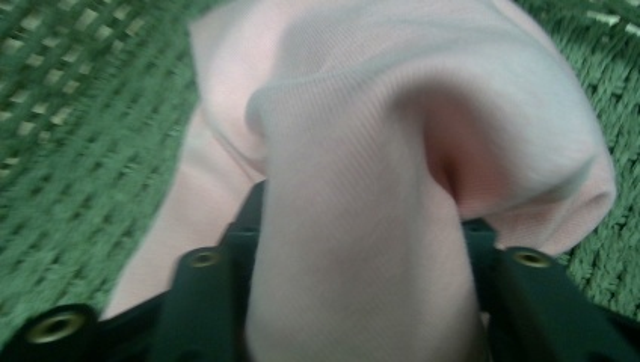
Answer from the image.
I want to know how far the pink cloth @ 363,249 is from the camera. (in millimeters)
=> 72 millimeters.
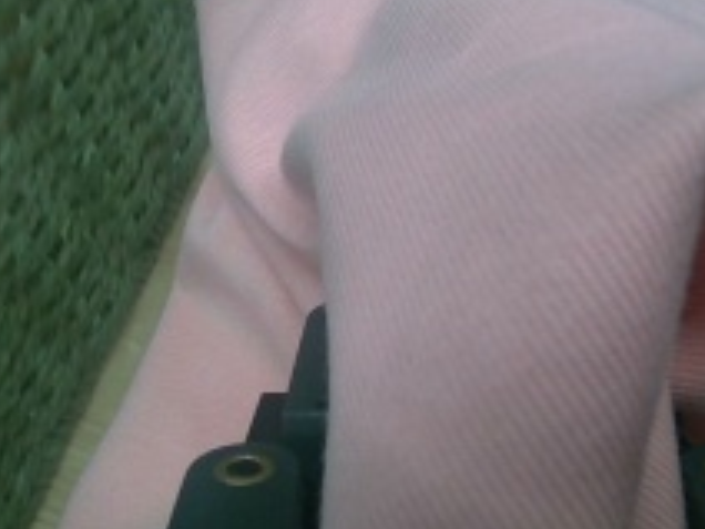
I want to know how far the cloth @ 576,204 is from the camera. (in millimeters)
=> 66 millimeters.
